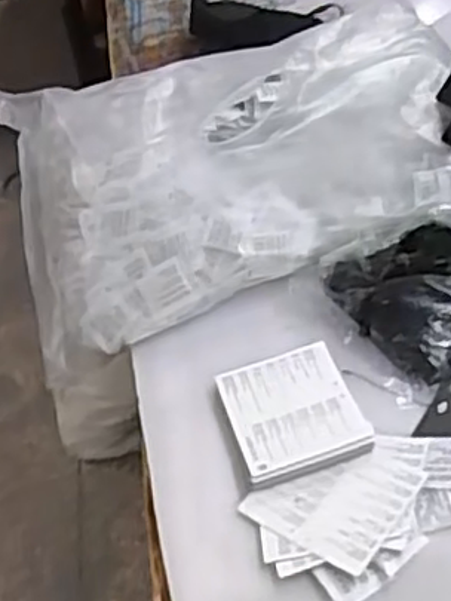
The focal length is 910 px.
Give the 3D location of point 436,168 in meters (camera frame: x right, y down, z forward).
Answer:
(0.180, -0.113, 0.765)

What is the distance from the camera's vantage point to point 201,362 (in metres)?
0.739

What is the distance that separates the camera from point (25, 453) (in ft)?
5.390

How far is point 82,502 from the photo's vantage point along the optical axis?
1.559 meters

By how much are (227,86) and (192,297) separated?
0.798ft

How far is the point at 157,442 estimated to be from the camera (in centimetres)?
69.3

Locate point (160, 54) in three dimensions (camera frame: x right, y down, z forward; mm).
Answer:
(-81, -307, 1109)

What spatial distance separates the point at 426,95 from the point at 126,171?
0.943ft

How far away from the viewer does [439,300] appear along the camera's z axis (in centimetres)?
69.2

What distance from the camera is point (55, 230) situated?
827 millimetres

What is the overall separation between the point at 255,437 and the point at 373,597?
0.457ft

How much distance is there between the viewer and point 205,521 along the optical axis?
639 millimetres

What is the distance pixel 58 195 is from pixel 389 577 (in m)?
0.445

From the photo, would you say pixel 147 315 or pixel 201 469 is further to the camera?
pixel 147 315

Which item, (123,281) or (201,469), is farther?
(123,281)

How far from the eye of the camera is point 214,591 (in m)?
0.603

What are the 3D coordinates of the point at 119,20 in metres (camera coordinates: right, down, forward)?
(-0.141, -0.370, 1.172)

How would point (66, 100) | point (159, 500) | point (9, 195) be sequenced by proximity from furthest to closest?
point (9, 195) → point (66, 100) → point (159, 500)

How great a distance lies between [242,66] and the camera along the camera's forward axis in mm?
907

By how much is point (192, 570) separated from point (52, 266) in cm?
31.3

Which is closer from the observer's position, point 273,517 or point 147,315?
point 273,517

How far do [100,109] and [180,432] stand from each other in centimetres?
34.8

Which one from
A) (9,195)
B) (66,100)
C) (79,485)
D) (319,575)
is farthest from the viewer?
(9,195)
